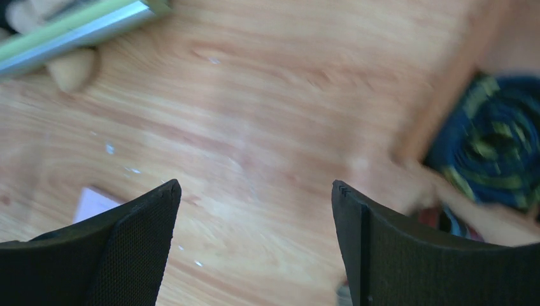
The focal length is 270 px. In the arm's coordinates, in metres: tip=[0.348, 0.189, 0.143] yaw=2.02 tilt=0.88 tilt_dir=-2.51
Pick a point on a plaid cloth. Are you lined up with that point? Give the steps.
Plaid cloth: at (484, 151)
Going straight down, the gripper lands at: (288, 171)
Gap right in the image ~ 0.155 m
Gap up in the image ~ 0.021 m
Image right, in the arm's axes = (cos(yaw), sin(yaw)) = (cos(2.02), sin(2.02)) = (-0.434, 0.901)
Image up, in the arm's axes = (-sin(yaw), cos(yaw)) = (-0.901, -0.434)
Move = gap right * image right + gap up * image up = 0.155 * (-0.434, 0.901) + 0.021 * (-0.901, -0.434) = (-0.086, 0.131) m
Target = tip + move = (0.348, 0.189) + (-0.086, 0.131) = (0.262, 0.320) m
Length of the move = sqrt((-0.086)**2 + 0.131**2) = 0.157 m
Lined up (within 0.02 m)? 0.157 >= 0.02, so no
